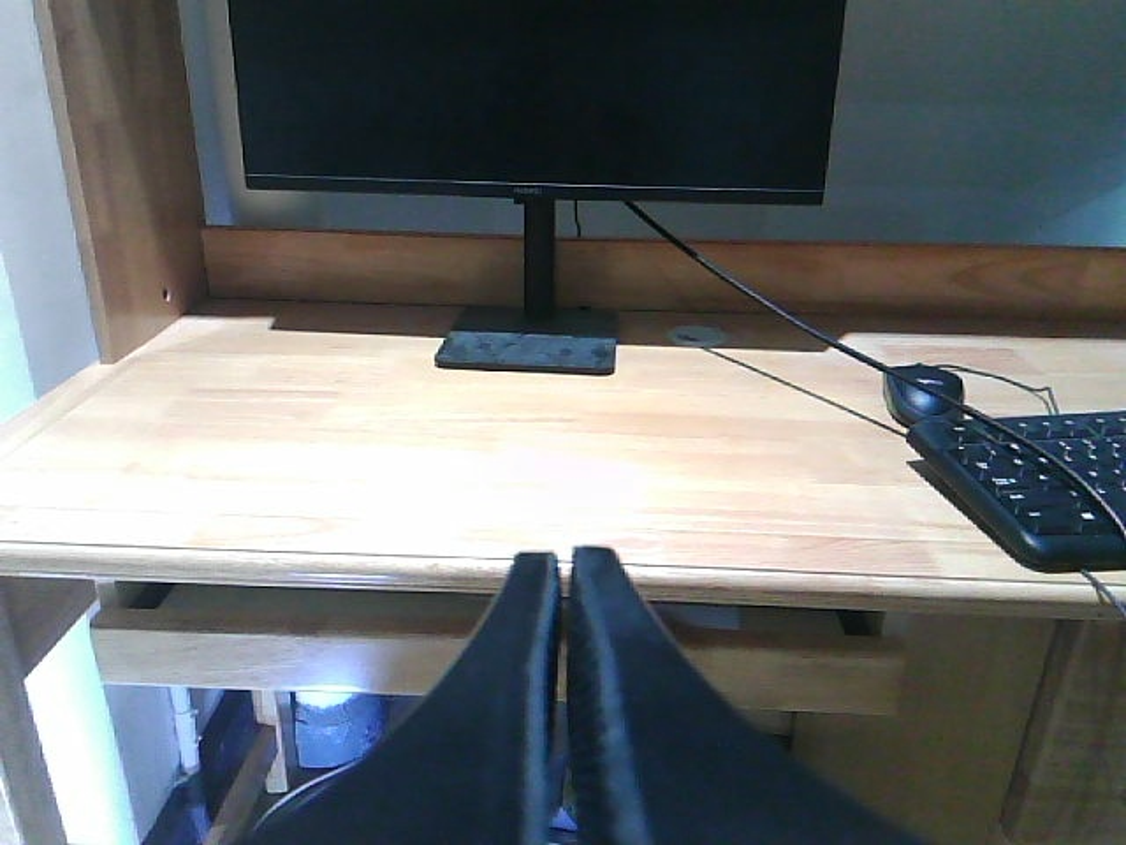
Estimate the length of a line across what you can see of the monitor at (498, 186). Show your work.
Real size ≈ 53.3 cm
Edge pixels: (250, 186), (822, 186)
Size in the image = 822 − 250 = 572 px
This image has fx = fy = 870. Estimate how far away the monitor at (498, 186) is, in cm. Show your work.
Distance from the camera = focal length × real size / size in the image = 870 × 53.3 / 572 = 81.1 cm
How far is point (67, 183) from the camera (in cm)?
74.7
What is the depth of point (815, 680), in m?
0.561
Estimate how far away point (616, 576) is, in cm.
10.4
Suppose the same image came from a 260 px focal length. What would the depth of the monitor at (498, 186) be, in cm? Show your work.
Distance from the camera = focal length × real size / size in the image = 260 × 53.3 / 572 = 24.2 cm
